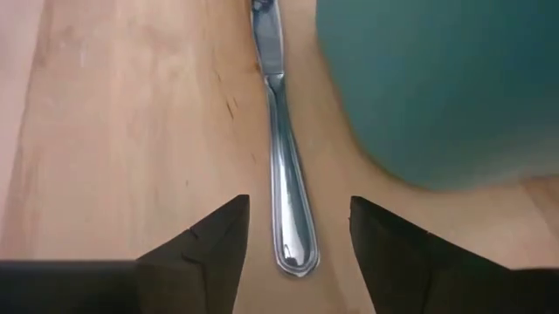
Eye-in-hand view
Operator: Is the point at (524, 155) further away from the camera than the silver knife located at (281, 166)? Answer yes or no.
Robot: no
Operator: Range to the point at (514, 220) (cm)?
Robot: approx. 14.5 centimeters
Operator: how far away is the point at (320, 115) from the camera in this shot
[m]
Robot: approx. 0.168 meters
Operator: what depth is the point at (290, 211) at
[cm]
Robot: approx. 13.5 centimeters
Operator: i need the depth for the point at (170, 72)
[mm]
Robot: approx. 177 millimeters
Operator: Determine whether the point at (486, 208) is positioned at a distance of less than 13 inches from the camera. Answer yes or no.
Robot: yes
